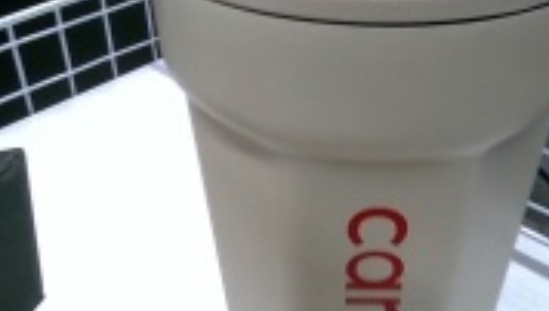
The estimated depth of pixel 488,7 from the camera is 10.0 cm.
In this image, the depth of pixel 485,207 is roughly 13.5 cm.
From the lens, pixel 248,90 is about 11.6 cm away.
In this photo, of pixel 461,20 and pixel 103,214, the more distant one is pixel 103,214.
